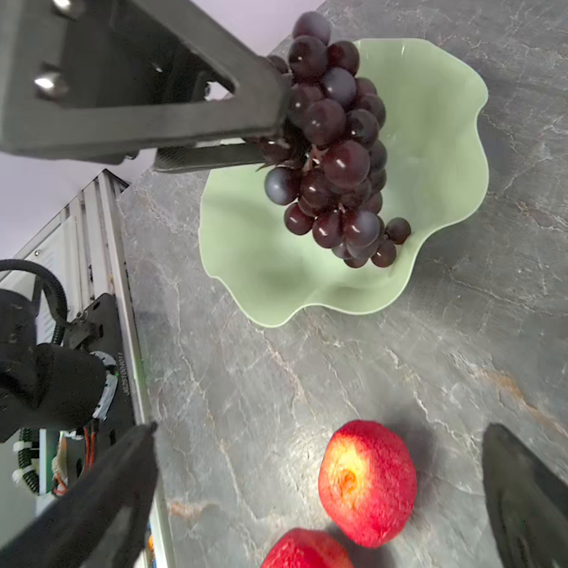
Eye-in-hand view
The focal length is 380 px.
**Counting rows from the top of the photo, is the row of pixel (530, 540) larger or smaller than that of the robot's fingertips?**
larger

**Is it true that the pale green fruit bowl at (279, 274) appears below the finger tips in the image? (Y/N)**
N

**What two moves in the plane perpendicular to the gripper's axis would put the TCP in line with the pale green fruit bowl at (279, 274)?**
left by 2.6 centimeters, then down by 7.6 centimeters

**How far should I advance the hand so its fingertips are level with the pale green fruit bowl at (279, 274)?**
19.0 centimeters

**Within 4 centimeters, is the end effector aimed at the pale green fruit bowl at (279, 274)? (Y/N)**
N

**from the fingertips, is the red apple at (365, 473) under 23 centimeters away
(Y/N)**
Y

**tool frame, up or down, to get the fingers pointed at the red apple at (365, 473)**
down

